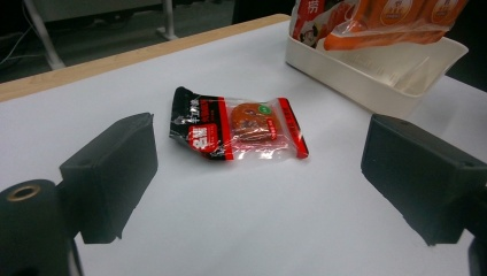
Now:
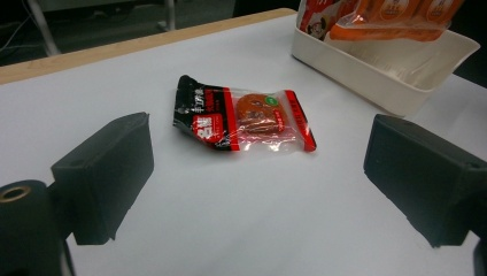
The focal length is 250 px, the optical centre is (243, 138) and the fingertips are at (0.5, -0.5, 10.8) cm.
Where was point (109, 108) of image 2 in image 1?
[109, 120]
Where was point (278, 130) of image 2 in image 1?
[271, 138]
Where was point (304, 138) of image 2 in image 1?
[297, 145]
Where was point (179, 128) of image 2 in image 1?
[175, 139]
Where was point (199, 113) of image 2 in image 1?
[194, 123]
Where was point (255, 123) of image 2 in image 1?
[249, 132]
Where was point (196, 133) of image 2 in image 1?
[191, 143]
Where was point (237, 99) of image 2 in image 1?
[231, 108]
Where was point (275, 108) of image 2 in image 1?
[268, 117]
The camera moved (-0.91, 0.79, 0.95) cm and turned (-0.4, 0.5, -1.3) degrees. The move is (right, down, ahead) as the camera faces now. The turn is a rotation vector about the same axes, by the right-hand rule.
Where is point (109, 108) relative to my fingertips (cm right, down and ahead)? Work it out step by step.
Same point in image 1: (109, 120)
Lens distortion: small
Without the rotation = (109, 120) rotated by (0.4, -0.5, 1.3) degrees = (107, 115)
Parallax in y = 115 − 108 = 7 px, too small to triangulate
Estimated depth ≈ 28.5 cm
Right of the camera = (x − centre x) × depth ÷ focal length = (109 − 243) × 28.5 ÷ 250 = -15.3 cm
Down from the camera = (y − centre y) × depth ÷ focal length = (108 − 138) × 28.5 ÷ 250 = -3.4 cm
Offset = (right, down, depth) − fingertips = (-15.3, -3.4, 28.5) − (0.5, -0.5, 10.8) = (-15.8, -2.9, 17.7) cm
Would closing now pinch that exact spot? no
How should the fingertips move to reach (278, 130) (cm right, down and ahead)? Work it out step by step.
Same point in image 1: (271, 138)
Lens distortion: small
Without the rotation = (271, 138) rotated by (0.4, -0.5, 1.3) degrees = (269, 137)
Parallax in x = 269 − 278 = -9 px, too small to triangulate
Estimated depth ≈ 27.7 cm
Right of the camera = (x − centre x) × depth ÷ focal length = (278 − 243) × 27.7 ÷ 250 = 3.9 cm
Down from the camera = (y − centre y) × depth ÷ focal length = (130 − 138) × 27.7 ÷ 250 = -0.9 cm
Offset = (right, down, depth) − fingertips = (3.9, -0.9, 27.7) − (0.5, -0.5, 10.8) = (3.4, -0.4, 16.9) cm
Would closing now pinch that exact spot? no
